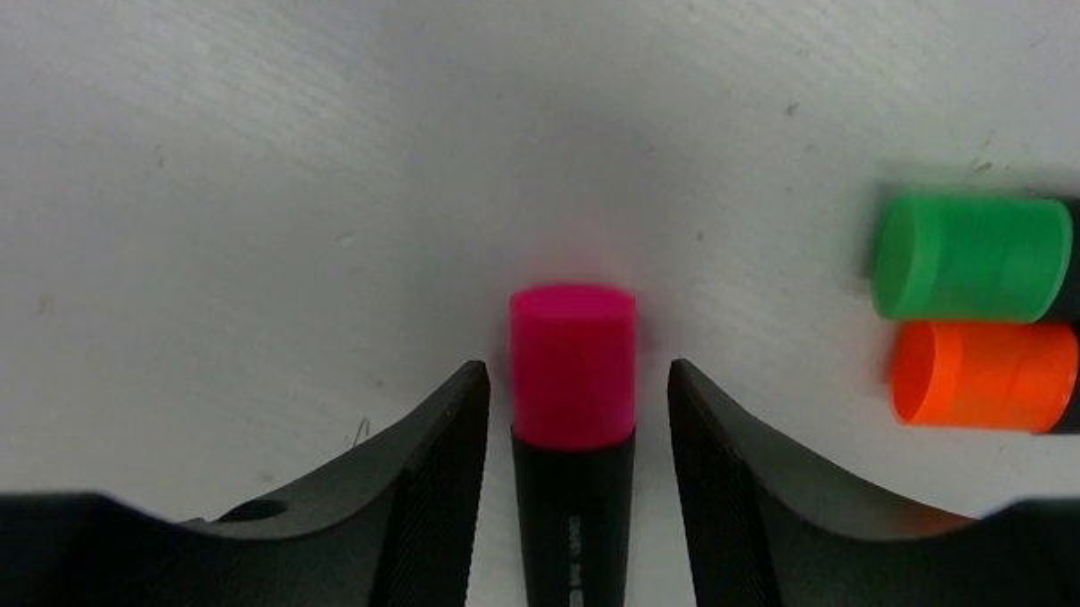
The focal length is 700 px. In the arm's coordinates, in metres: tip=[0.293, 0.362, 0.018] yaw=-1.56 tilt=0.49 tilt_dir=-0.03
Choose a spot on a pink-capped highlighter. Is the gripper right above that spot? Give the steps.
Pink-capped highlighter: pixel (573, 331)
Where the gripper would land: (578, 359)
Error right in the image ≈ -0.001 m
Error up in the image ≈ 0.010 m
Image right, in the arm's axes = (cos(yaw), sin(yaw)) = (cos(-1.56), sin(-1.56)) = (0.011, -1.000)
Image up, in the arm's axes = (-sin(yaw), cos(yaw)) = (1.000, 0.011)
Move = error right × image right + error up × image up = -0.001 × (0.011, -1.000) + 0.010 × (1.000, 0.011) = (0.010, 0.001) m
New position = tip + move = (0.293, 0.362) + (0.010, 0.001) = (0.303, 0.363) m
Distance to move = √(0.010² + 0.001²) = 0.010 m
Lined up (within 0.02 m)? 0.010 < 0.02, so yes
